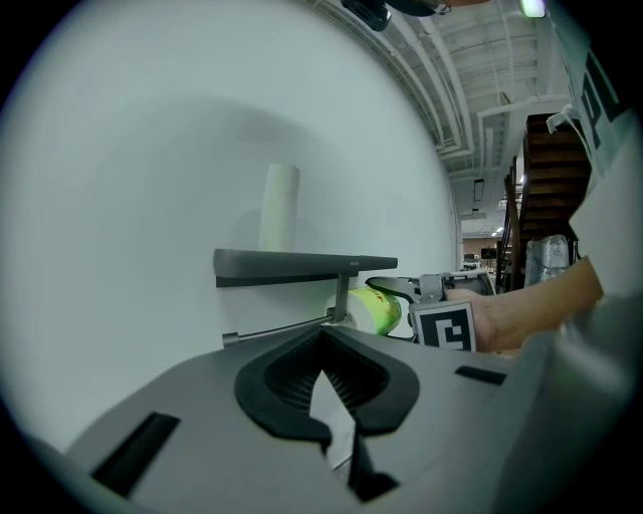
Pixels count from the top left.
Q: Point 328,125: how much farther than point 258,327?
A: 7.1 cm
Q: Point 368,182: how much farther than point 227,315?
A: 18.8 cm
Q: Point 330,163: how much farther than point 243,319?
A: 9.0 cm
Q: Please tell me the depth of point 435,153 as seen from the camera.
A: 127.0 cm
